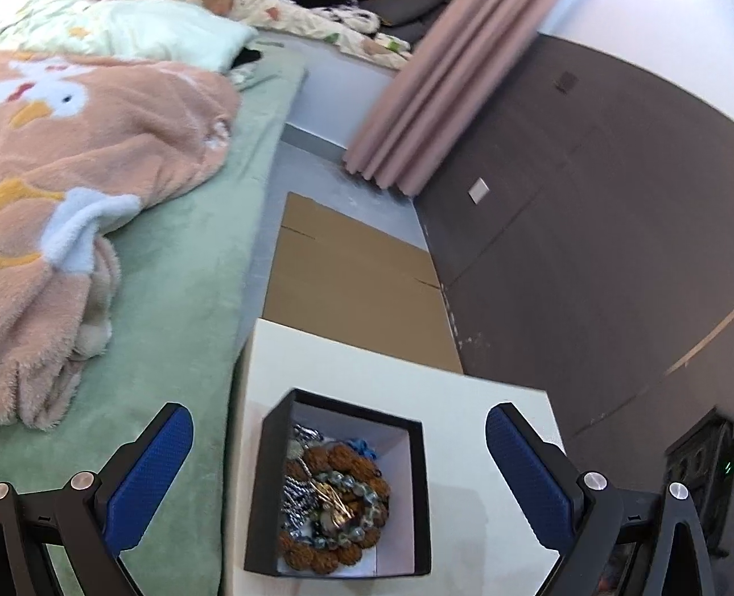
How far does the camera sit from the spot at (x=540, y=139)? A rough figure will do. 1094 millimeters
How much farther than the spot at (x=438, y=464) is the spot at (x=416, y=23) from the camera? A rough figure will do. 1040 millimeters
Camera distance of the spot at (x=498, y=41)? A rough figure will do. 1165 millimeters
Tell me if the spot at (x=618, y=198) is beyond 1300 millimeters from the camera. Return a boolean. false
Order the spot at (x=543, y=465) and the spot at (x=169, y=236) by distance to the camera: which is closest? the spot at (x=543, y=465)
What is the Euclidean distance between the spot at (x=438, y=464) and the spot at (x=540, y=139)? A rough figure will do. 1232 millimeters
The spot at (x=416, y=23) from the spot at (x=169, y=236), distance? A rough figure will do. 1737 millimeters
